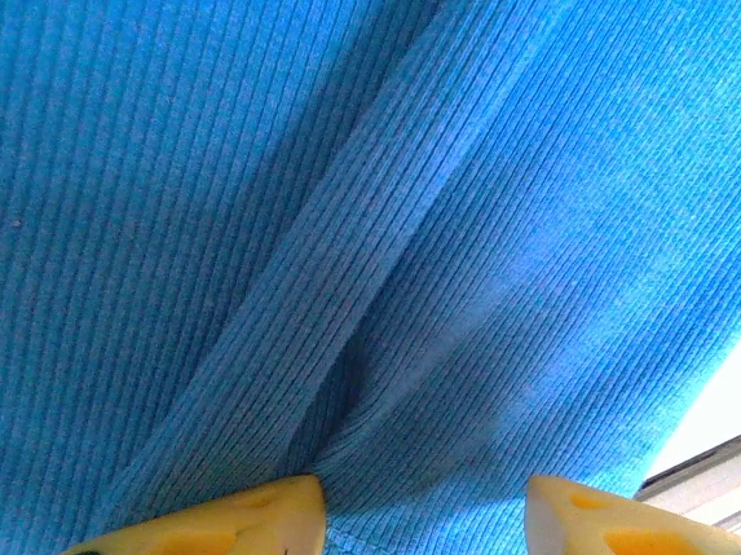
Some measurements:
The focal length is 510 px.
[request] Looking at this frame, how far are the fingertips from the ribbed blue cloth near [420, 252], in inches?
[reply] 1.8
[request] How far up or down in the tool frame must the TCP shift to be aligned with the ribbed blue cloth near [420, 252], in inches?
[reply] up 1.8
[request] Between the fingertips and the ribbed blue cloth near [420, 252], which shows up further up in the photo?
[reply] the ribbed blue cloth near [420, 252]
